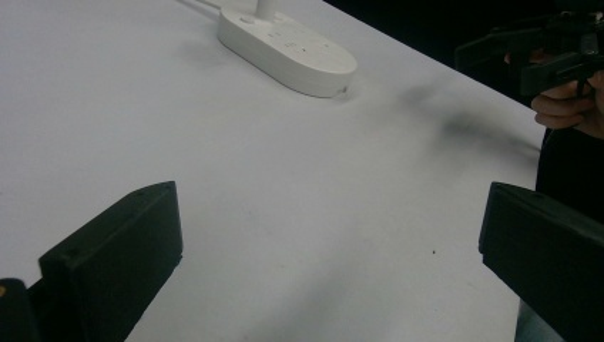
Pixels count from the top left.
whether the surface at (342, 29) is farther from the viewer than the surface at (506, 277)
Reply YES or NO.

YES

I want to know how far the surface at (100, 133) is from the camera.

20.8 centimeters

The surface at (54, 100) is further than the surface at (49, 223) by how much?

6.1 centimeters

is the surface at (503, 195) closer than 4 centimeters to the camera
Reply YES or NO.

NO

From the camera, how far is the surface at (76, 128)?

20.5 centimeters

Length of the straight line joining the surface at (342, 29) and the surface at (506, 277)?

51.6 centimeters

What's the length of the vector from the surface at (49, 223) to the surface at (100, 133)?

7.4 centimeters

How much is the distance from the surface at (76, 128) to the surface at (503, 195)?

24.1 centimeters

